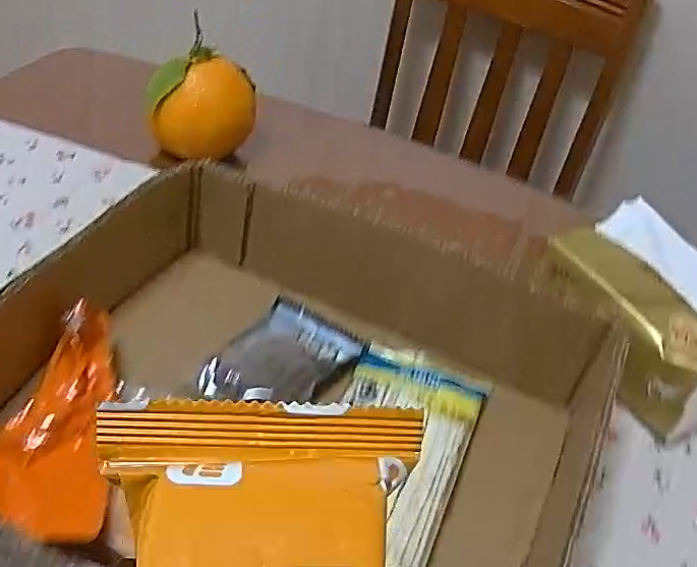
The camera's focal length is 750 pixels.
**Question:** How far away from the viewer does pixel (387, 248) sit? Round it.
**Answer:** about 40 cm

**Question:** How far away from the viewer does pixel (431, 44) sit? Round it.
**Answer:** about 119 cm

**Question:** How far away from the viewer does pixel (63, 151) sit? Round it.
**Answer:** about 53 cm

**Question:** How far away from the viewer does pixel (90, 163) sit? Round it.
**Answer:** about 53 cm

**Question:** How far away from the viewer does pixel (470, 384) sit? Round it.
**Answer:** about 40 cm

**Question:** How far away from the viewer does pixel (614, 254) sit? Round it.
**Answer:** about 45 cm

